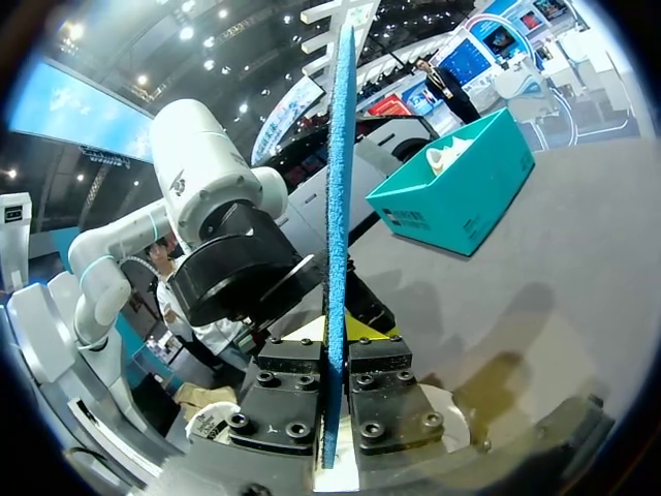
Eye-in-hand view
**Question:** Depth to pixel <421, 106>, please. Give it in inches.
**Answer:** 201.1

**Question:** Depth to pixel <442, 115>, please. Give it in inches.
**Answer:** 186.2

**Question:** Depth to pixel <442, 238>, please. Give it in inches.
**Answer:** 14.2

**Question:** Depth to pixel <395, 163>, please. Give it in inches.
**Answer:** 27.6

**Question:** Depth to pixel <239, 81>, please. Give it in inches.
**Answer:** 165.9

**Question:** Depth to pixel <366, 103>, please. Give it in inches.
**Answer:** 220.7

